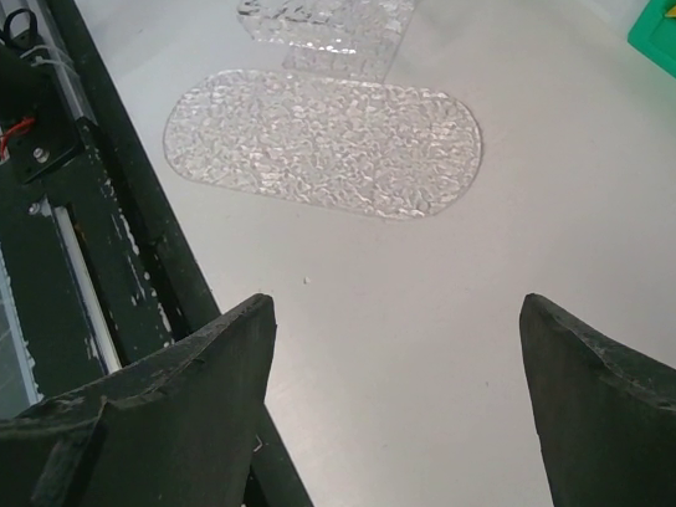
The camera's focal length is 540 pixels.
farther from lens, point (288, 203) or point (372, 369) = Point (288, 203)
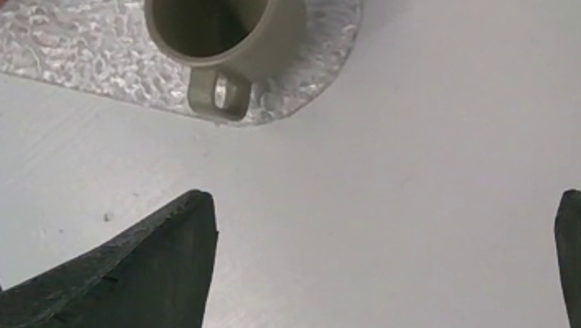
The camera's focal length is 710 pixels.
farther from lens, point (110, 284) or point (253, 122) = Point (253, 122)
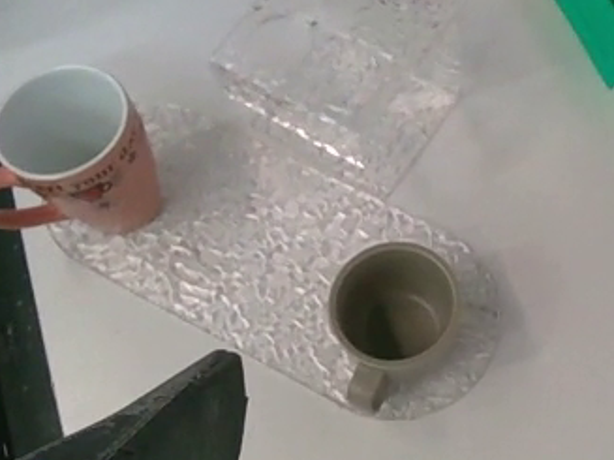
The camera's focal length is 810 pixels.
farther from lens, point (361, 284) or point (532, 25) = Point (532, 25)
